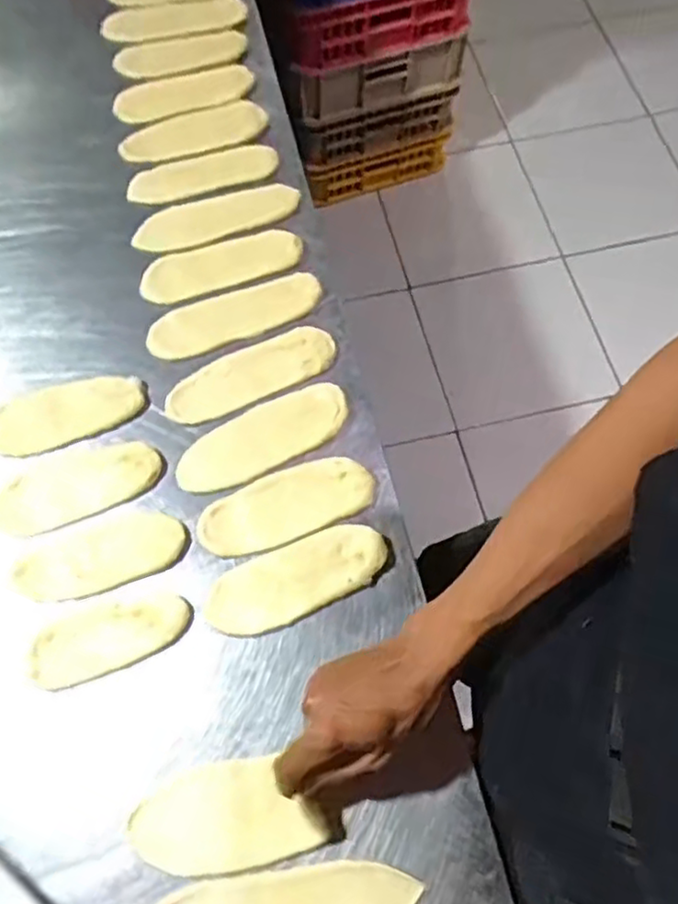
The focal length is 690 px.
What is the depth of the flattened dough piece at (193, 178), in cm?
78.0
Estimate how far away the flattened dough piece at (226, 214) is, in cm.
74.8
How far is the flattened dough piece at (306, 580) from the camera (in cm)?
60.4
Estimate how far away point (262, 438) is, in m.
0.638
